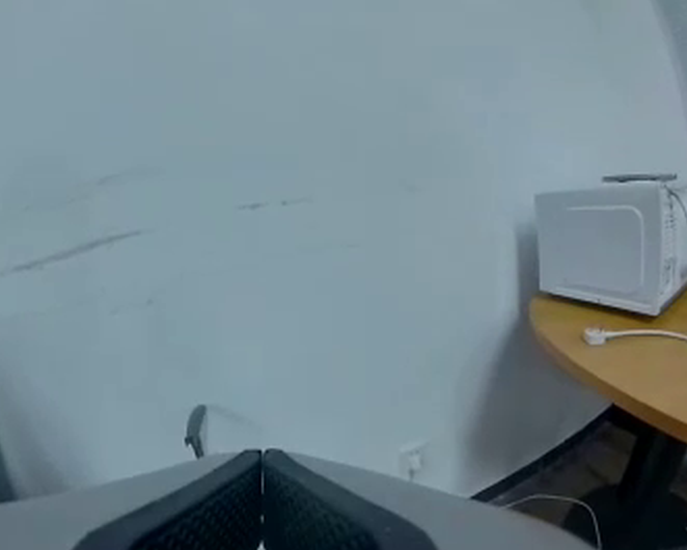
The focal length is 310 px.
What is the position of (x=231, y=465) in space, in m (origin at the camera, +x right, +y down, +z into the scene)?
(-0.033, 0.061, 0.084)

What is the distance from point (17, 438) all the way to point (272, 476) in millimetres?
815

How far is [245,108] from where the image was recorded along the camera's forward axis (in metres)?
0.538

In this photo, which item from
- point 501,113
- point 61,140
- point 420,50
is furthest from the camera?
point 501,113

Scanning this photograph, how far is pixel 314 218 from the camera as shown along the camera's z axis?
60.3 centimetres

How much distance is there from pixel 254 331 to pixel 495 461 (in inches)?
33.74

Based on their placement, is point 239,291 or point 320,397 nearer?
point 239,291

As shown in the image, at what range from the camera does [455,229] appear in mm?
722

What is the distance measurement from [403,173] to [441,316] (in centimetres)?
32.8

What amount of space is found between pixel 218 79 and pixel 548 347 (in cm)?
77.0

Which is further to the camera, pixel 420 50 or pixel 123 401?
pixel 420 50

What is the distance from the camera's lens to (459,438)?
31.59 inches

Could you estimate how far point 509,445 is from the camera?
88.5cm

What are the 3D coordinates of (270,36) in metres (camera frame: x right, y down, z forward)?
(-0.121, -0.482, 0.541)

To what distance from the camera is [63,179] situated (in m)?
0.424

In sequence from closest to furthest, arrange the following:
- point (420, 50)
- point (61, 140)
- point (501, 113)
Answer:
point (61, 140) → point (420, 50) → point (501, 113)

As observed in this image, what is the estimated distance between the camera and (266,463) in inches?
3.52

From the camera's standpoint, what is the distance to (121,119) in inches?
17.94

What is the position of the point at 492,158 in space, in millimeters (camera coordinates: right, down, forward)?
(370, -281, 746)

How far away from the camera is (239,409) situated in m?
0.584

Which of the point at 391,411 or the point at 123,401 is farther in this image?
the point at 391,411

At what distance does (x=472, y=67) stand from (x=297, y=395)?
874 mm

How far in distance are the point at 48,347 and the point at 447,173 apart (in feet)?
3.032
